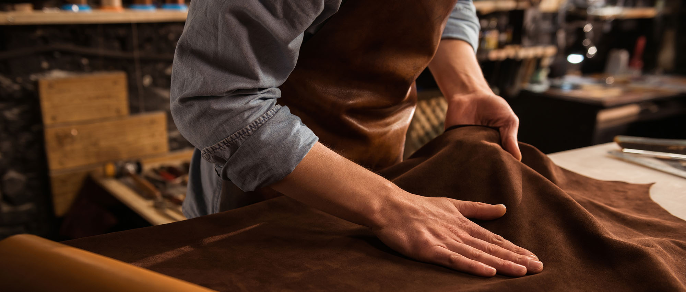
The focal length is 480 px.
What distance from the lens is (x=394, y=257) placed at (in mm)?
785

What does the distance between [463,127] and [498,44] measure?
2952 mm

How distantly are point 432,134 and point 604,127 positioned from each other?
1.26 meters

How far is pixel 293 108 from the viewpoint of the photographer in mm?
984

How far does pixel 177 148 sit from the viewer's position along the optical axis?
9.89ft

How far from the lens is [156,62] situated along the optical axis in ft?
9.15

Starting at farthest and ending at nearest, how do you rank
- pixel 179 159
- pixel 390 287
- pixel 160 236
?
pixel 179 159 > pixel 160 236 > pixel 390 287

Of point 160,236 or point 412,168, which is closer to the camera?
point 160,236

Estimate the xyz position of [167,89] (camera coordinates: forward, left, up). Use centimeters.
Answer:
(288, 106, 34)

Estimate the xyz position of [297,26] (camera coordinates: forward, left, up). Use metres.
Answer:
(0.76, 0.07, 0.19)

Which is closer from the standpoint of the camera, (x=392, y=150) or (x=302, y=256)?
(x=302, y=256)

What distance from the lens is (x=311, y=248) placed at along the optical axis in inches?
31.3

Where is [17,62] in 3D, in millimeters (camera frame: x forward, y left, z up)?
(2361, 1602, 409)

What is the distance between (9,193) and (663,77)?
17.5 ft

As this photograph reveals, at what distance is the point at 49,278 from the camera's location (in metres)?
0.55

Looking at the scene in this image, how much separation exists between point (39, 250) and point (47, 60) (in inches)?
88.1

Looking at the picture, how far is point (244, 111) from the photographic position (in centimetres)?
75

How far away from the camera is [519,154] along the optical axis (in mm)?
1093

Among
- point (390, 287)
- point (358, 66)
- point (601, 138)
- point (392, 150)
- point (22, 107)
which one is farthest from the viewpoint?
point (601, 138)

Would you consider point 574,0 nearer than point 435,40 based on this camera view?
No

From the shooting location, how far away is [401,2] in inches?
37.6

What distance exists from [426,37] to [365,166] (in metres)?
0.33

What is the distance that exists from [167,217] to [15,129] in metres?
1.00
